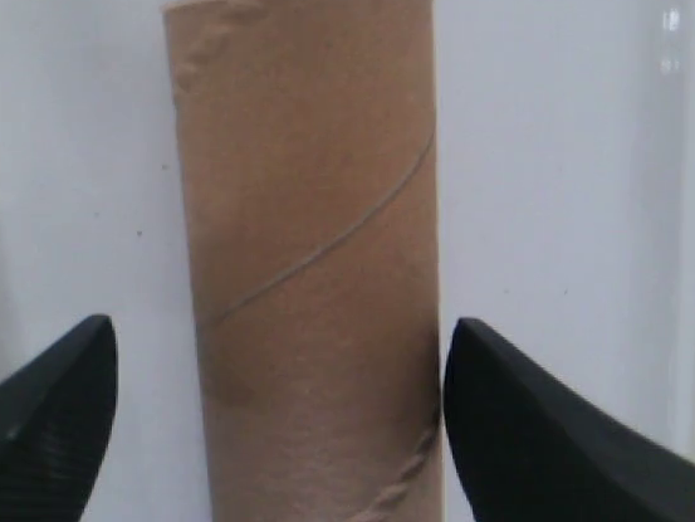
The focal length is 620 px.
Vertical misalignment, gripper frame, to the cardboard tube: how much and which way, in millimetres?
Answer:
In the end effector frame, the vertical misalignment between the approach axis and the cardboard tube is 54 millimeters up.
